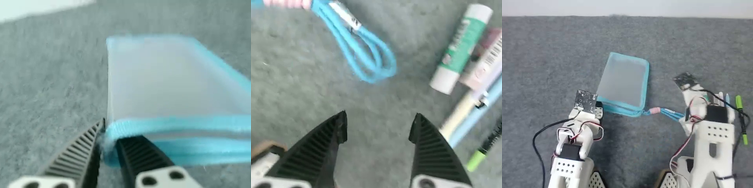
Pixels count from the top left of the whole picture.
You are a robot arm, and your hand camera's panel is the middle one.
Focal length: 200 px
Question: Length of the glue stick at pixel column 460, row 48 (longest side)?
Answer: roughly 8.3 cm

Question: For a two-finger grasp, how wide is the glue stick at pixel column 460, row 48?
Answer: roughly 2.1 cm

